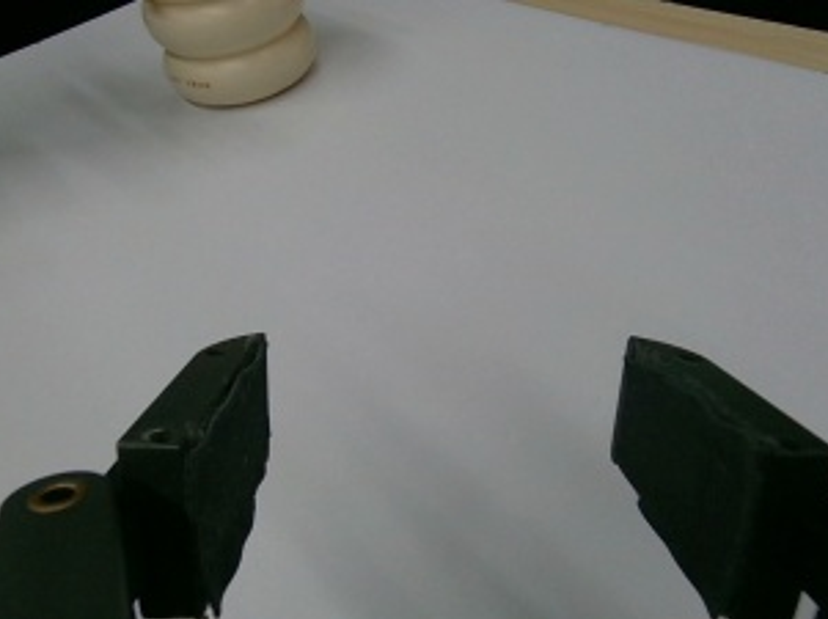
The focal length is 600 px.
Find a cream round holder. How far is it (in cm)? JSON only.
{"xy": [237, 45], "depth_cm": 35.8}
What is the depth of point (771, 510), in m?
0.068
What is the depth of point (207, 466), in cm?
7.3
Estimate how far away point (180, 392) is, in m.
0.082
